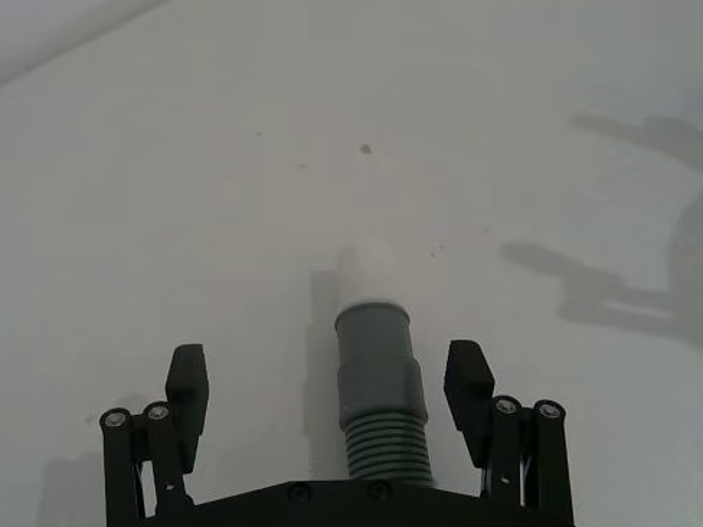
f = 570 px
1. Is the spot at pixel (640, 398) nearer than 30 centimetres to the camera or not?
yes
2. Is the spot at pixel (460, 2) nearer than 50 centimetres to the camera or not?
yes
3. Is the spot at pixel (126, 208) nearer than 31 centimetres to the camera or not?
yes
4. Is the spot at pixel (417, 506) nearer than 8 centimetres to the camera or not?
no
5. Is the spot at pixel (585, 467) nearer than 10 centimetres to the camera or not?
no
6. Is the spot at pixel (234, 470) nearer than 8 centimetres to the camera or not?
no
